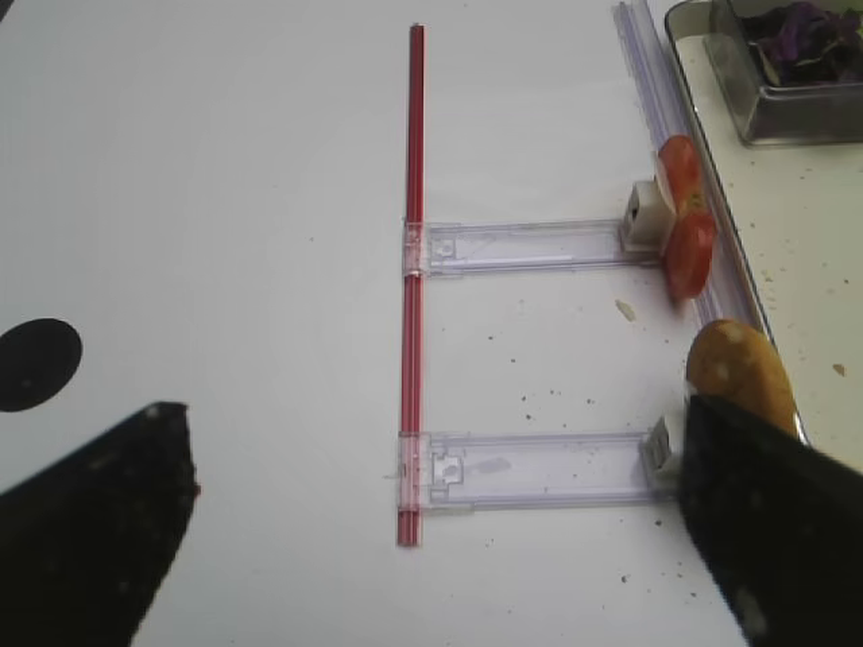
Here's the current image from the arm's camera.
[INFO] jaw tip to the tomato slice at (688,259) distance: 24.3cm
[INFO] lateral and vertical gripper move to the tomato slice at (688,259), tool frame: right by 12.6cm, then down by 3.3cm
